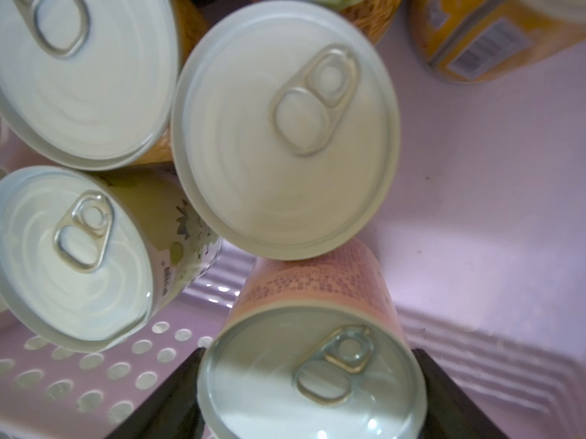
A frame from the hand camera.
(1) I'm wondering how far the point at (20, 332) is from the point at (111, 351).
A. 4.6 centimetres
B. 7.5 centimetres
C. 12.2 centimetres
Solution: A
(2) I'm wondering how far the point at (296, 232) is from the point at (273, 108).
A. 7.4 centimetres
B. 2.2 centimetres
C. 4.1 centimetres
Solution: C
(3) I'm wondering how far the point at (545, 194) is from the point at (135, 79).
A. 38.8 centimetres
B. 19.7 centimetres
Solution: B
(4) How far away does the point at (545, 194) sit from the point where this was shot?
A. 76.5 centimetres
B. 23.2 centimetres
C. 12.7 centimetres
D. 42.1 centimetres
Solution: C
